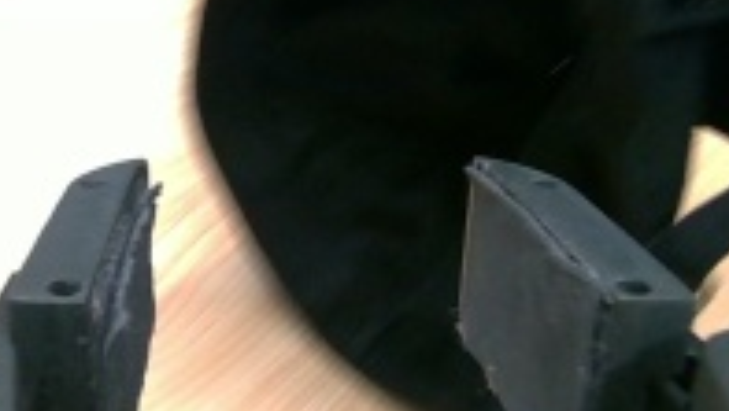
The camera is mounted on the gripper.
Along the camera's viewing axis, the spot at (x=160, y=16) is 496 mm out.
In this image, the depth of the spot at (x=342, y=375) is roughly 321 mm.
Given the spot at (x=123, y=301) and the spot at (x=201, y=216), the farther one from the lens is the spot at (x=201, y=216).
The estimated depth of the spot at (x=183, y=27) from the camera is 491 mm.
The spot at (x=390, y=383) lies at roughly 312 mm from the camera.
